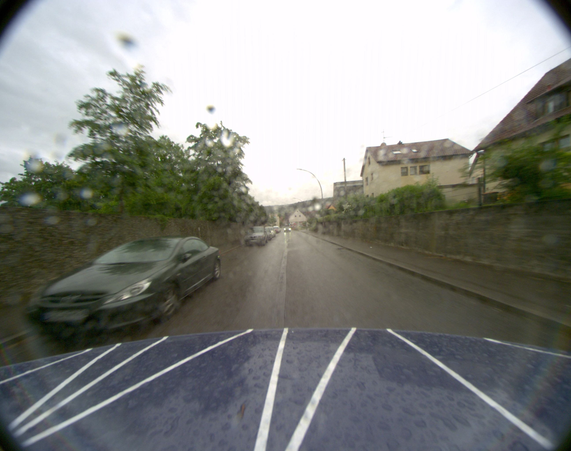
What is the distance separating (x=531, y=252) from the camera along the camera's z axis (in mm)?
4716

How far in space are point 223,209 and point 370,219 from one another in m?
11.8

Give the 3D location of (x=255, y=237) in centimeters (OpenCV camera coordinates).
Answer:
(-252, 79, 1644)

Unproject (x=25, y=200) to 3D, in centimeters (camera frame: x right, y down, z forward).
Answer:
(-3759, -387, 2889)

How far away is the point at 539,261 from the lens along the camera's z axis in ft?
14.9

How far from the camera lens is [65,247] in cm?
567

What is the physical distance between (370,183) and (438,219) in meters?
24.0

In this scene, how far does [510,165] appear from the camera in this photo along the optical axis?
17.2 ft

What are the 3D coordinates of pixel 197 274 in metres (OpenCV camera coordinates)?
(-2.10, 1.11, 4.70)

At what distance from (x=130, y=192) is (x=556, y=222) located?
41.0 ft

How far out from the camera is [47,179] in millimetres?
31877

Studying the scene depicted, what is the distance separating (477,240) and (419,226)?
8.86 feet

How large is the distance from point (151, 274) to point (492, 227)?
842cm

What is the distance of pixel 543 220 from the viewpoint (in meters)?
4.50

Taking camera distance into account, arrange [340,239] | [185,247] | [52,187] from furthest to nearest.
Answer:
[52,187] → [340,239] → [185,247]

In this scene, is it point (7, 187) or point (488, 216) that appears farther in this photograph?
point (7, 187)

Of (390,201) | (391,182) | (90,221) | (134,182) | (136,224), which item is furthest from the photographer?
(391,182)

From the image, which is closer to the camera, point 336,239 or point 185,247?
point 185,247

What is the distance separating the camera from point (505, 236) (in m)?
5.29

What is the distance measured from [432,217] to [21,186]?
156 ft

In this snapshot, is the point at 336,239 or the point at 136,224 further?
the point at 336,239

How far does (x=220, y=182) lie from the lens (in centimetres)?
1641

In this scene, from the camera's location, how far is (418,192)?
10.1 metres
